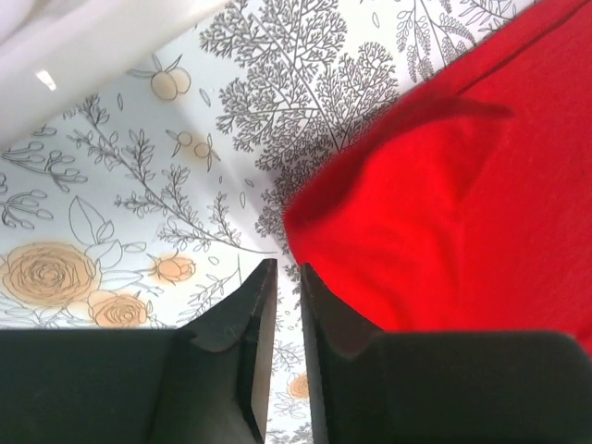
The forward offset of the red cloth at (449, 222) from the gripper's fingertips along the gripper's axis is 2.9 in.
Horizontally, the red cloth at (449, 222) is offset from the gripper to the right.
